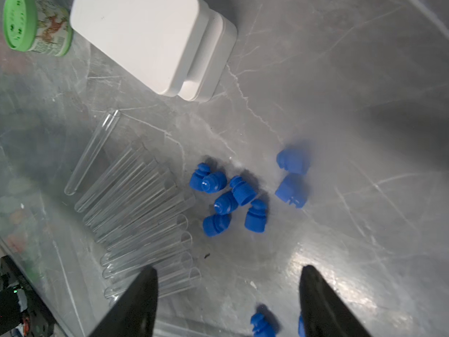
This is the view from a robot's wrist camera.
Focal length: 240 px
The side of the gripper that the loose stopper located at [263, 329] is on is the right.
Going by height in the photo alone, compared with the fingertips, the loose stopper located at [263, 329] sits lower.
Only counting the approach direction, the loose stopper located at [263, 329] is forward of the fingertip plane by 45 mm.
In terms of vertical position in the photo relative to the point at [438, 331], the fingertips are further up.
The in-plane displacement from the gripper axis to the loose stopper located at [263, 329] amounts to 31 mm to the right and 117 mm down.
